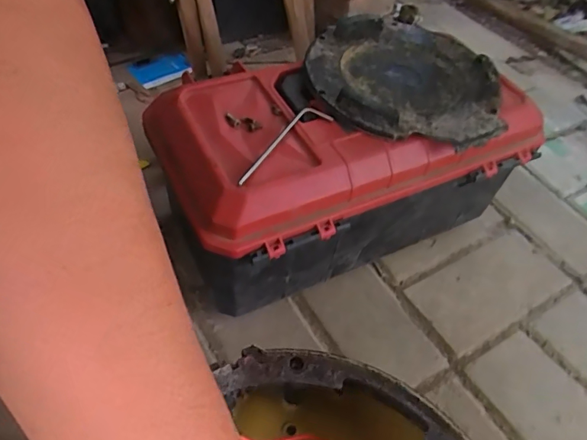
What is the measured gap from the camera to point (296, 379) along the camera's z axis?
228 millimetres

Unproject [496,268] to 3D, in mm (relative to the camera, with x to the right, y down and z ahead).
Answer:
(238, 57, 542)

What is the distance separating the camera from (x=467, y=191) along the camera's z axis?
1.596 feet

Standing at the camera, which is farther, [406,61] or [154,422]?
[406,61]

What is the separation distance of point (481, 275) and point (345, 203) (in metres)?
0.24

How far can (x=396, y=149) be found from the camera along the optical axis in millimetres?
392

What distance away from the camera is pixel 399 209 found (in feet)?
1.43

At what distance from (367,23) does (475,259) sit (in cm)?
29.4

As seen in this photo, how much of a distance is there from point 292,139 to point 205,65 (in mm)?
258

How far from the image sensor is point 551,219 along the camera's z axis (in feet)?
1.97

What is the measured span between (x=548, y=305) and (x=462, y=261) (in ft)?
0.33

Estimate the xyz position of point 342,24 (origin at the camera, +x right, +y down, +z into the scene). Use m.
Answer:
(0.052, -0.205, 0.486)

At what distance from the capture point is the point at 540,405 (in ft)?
1.43

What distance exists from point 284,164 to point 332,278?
17.5cm

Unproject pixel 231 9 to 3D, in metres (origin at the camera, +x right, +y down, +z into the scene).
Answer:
(-0.112, -0.381, 0.838)

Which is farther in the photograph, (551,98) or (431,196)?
(551,98)

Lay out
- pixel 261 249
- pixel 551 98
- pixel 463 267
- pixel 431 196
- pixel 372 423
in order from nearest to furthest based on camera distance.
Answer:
pixel 372 423
pixel 261 249
pixel 431 196
pixel 463 267
pixel 551 98

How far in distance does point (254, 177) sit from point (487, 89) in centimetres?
24.2

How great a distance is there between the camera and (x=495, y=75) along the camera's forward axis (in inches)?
17.17

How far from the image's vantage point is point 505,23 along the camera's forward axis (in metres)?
1.02

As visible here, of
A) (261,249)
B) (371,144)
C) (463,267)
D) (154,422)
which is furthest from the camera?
(463,267)

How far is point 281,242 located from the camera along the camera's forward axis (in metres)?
0.36

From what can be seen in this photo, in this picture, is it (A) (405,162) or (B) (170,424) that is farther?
(A) (405,162)
